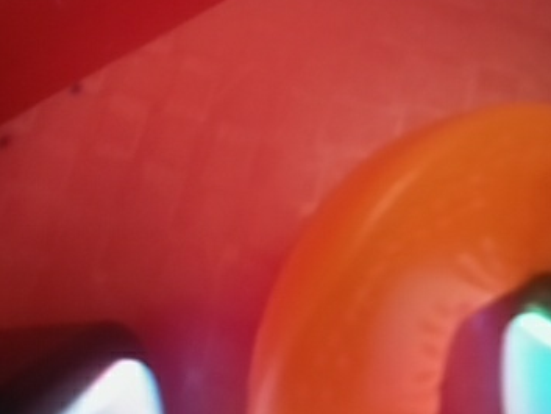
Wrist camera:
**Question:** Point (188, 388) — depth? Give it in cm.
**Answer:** 7.0 centimetres

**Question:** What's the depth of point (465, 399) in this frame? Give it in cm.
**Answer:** 6.2 centimetres

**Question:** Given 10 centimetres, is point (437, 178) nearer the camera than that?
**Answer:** Yes

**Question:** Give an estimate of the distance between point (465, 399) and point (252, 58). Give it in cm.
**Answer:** 5.4 centimetres

